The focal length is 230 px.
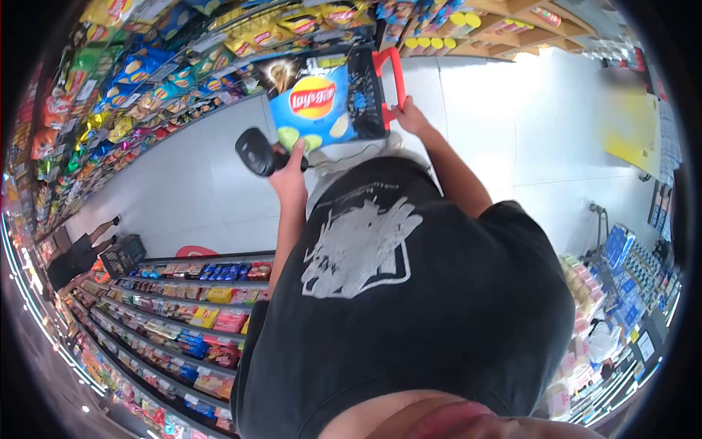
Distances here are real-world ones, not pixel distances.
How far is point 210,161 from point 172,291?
1.212m

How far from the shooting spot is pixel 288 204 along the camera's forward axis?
0.419 meters

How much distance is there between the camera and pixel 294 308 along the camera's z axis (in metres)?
0.242

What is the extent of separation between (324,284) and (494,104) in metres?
1.584

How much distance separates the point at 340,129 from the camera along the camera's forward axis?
0.410 meters

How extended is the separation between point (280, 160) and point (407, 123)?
1.033 ft

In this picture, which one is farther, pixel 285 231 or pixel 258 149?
pixel 285 231

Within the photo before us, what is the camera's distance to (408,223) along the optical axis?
27.0 cm

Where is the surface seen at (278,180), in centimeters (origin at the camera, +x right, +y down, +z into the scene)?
(-12.2, -7.0, 40.5)

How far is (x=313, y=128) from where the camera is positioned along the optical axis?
377 mm

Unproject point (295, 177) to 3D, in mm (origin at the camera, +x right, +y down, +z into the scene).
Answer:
(-89, -75, 406)

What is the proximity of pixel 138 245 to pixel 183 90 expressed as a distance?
2122 millimetres

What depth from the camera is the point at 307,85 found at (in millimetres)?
311

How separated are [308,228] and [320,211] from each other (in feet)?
0.152

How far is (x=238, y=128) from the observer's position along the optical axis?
1362 mm

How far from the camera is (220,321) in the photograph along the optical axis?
3.855ft

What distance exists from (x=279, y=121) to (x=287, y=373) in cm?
37.1

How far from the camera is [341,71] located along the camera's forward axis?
324mm

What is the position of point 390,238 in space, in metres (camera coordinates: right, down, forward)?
(0.055, 0.024, 0.261)
